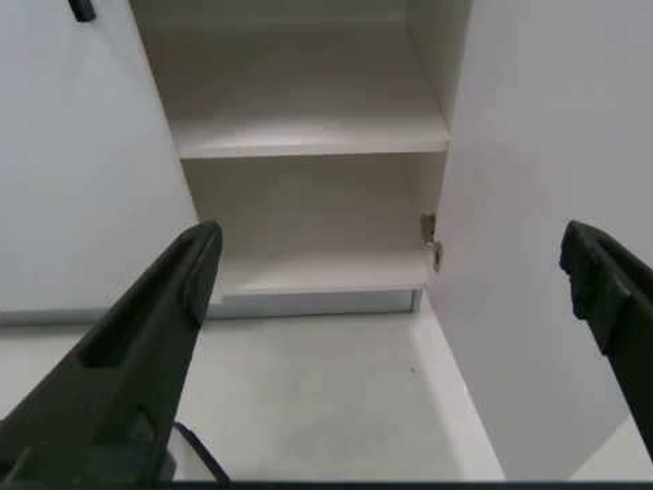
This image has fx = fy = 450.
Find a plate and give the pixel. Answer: Not in frame
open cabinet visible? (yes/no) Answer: Yes
